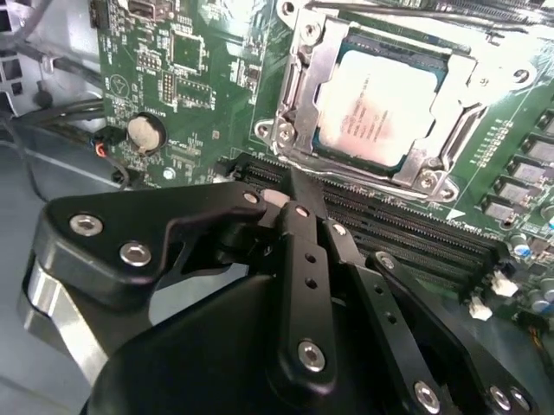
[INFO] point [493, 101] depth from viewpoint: 13.7cm
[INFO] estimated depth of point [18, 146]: 22.2cm
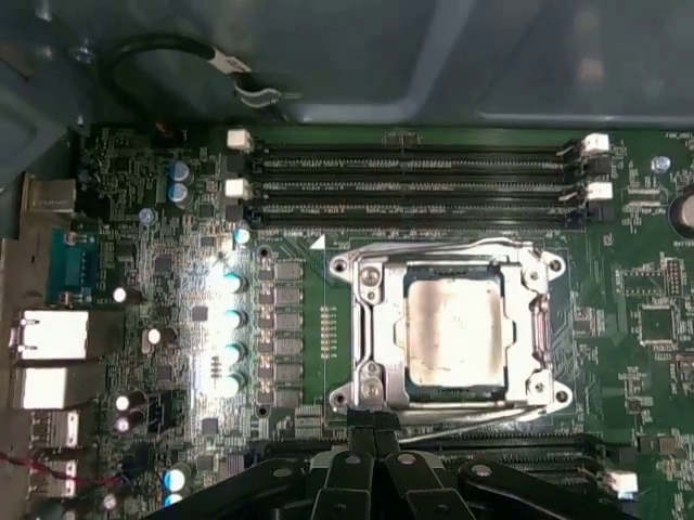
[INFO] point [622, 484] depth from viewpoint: 16.3cm
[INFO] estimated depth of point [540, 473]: 17.7cm
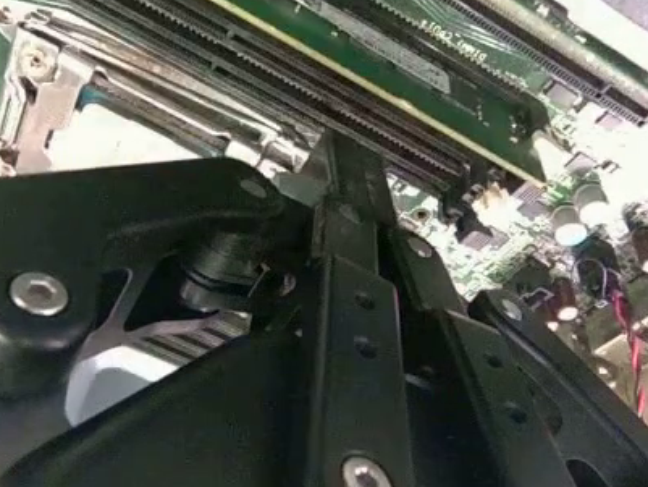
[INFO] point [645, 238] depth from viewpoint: 18.3cm
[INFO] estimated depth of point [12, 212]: 8.0cm
